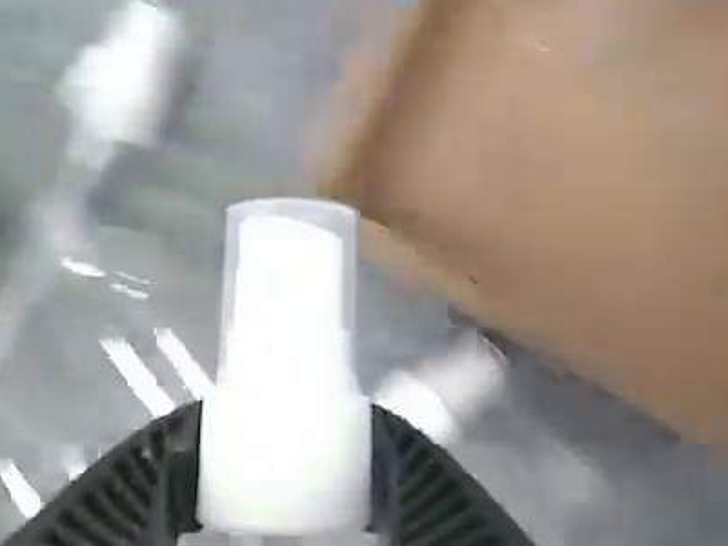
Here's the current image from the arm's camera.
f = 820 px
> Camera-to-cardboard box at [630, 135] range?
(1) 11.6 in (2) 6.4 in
1
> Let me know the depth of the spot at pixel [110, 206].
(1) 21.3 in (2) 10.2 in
2
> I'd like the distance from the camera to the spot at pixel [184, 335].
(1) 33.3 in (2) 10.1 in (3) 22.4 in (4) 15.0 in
2
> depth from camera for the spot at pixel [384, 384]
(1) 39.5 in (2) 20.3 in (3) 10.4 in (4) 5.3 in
3
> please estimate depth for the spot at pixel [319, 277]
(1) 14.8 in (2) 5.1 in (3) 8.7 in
2
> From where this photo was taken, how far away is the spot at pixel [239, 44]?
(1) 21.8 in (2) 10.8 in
2
